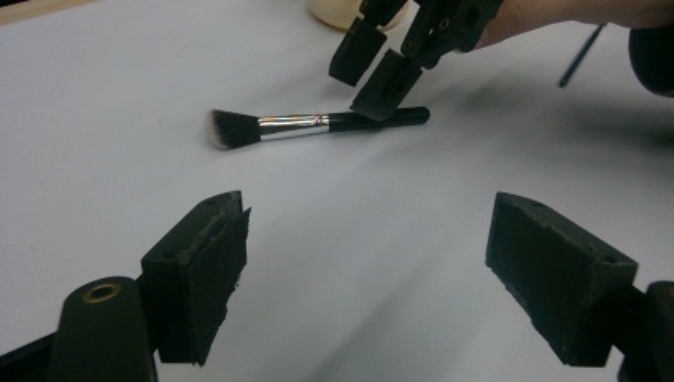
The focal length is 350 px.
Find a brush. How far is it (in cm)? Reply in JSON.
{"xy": [237, 131], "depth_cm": 21.9}
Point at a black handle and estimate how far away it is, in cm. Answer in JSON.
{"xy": [407, 115], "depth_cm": 24.3}
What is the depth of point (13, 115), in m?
0.231
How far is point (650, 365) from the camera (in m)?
0.060
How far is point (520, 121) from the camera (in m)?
0.260
